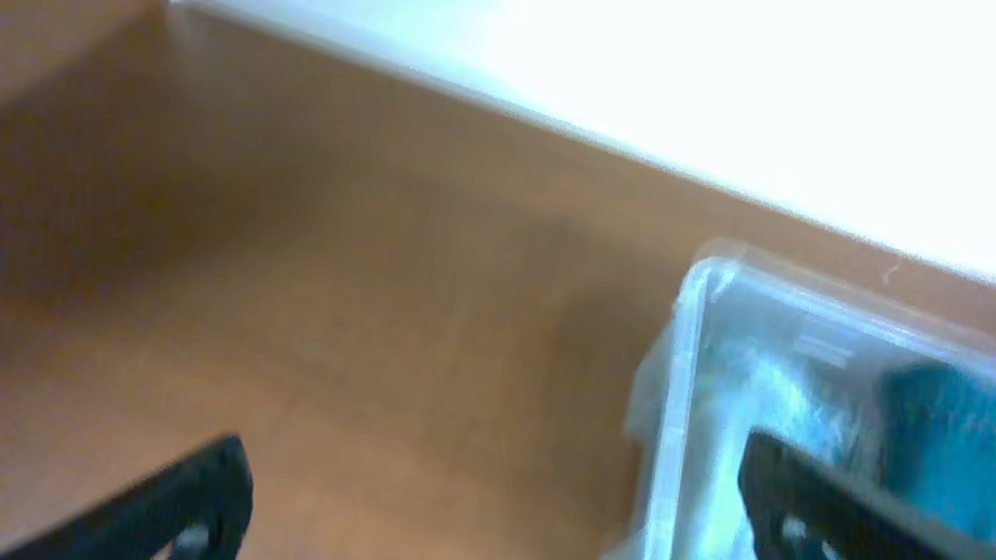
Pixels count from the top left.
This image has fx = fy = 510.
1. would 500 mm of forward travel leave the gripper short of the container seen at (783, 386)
nope
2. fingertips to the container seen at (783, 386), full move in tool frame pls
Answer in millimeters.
right 190 / down 139 / forward 202
